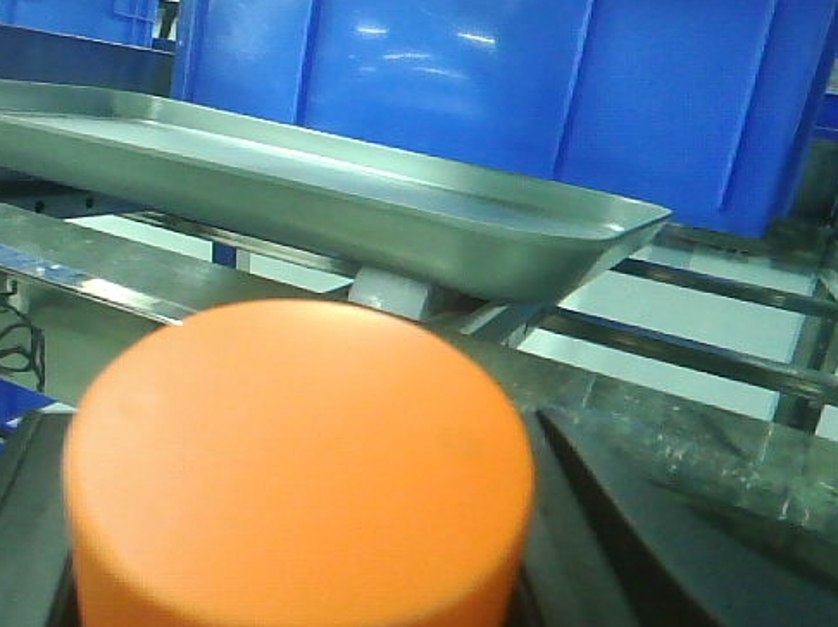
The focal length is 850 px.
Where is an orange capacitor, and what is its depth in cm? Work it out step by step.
Position in the image: (299, 479)
Opposite edges: (66, 493), (531, 493)
Size in pixels = 531 - 66 = 465 px
True size: about 4.1 cm
Depth = focal length * true size / size in pixels = 850 * 4.1 / 465 = 7.5 cm
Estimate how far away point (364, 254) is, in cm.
24.5
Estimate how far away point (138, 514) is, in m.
0.070
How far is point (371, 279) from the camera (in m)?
0.252
